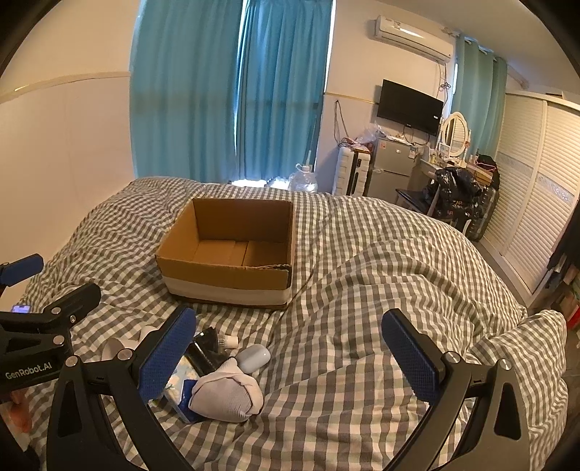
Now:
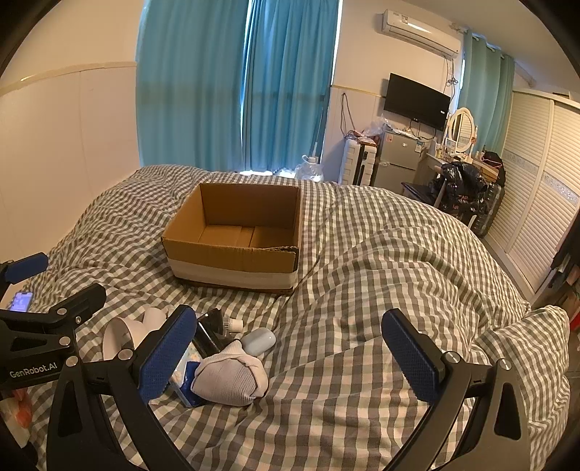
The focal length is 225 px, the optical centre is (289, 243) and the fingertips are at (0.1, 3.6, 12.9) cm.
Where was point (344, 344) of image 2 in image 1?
[337, 362]
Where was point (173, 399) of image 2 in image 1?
[172, 415]
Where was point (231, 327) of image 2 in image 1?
[227, 344]
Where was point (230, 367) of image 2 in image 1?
[226, 386]
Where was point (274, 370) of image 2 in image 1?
[269, 387]
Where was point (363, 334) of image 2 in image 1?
[355, 351]
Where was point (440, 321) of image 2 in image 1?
[433, 335]
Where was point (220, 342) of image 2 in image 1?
[215, 359]
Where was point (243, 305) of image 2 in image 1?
[237, 321]
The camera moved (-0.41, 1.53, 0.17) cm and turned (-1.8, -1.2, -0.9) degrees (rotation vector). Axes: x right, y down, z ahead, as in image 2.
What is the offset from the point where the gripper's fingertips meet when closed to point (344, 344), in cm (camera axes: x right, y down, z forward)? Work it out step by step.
Same point in image 1: (337, 362)
Lens distortion: too large to triangulate
Estimated depth ≈ 22.2 cm
Right of the camera ≈ 6.0 cm
Down from the camera ≈ 11.1 cm
From the fingertips = (right, down, depth) - fingertips = (6.0, 11.1, 22.2) - (0.1, 3.6, 12.9) = (5.9, 7.5, 9.3) cm
Between the fingers? no
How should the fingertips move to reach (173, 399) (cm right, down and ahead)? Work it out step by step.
Same point in image 1: (172, 415)
Lens distortion: too large to triangulate
Estimated depth ≈ 18.7 cm
Right of the camera ≈ -13.5 cm
Down from the camera ≈ 18.1 cm
From the fingertips = (right, down, depth) - fingertips = (-13.5, 18.1, 18.7) - (0.1, 3.6, 12.9) = (-13.6, 14.5, 5.8) cm
Between the fingers? no
